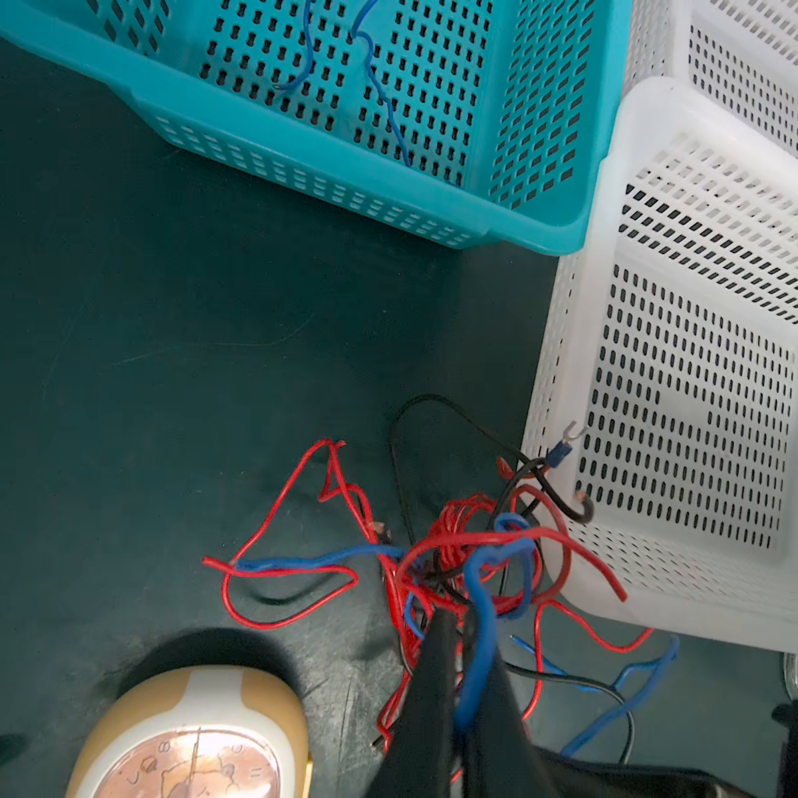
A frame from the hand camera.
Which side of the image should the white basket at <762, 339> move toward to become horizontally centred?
left
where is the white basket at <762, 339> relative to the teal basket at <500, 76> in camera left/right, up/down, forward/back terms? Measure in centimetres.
right 24.2, down 17.4 and forward 7.2
